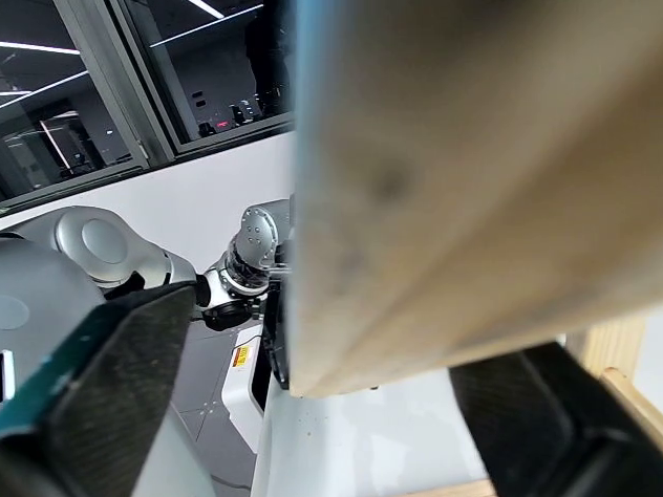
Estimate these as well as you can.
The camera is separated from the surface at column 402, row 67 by 6 cm.
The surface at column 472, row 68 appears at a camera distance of 5 cm.
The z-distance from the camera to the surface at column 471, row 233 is 6 cm.
